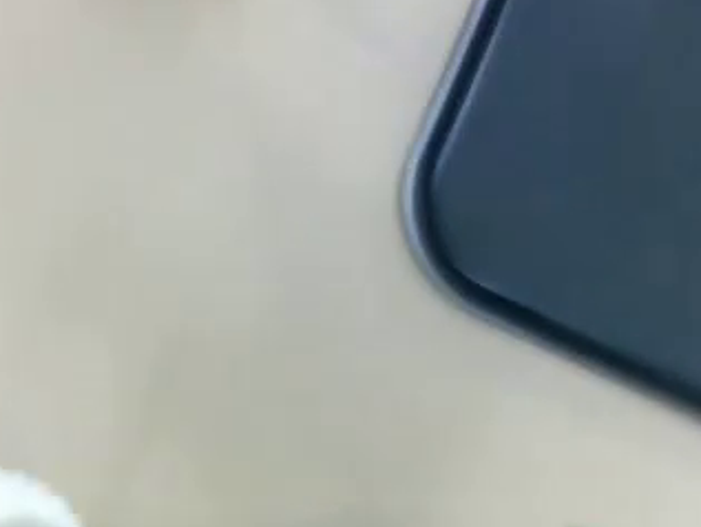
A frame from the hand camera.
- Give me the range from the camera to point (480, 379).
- The camera is 37.8 centimeters from point (480, 379).
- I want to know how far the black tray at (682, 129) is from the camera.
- Roughly 36.9 centimeters.
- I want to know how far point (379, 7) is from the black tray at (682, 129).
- About 15.7 centimeters apart.
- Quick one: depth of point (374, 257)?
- Close to 37.3 centimeters.
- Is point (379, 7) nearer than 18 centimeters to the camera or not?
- nope
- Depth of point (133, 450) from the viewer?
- Roughly 37.7 centimeters.
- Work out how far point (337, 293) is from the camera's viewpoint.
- 37.4 centimeters or so.
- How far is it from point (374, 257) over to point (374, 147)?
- roughly 5.1 centimeters
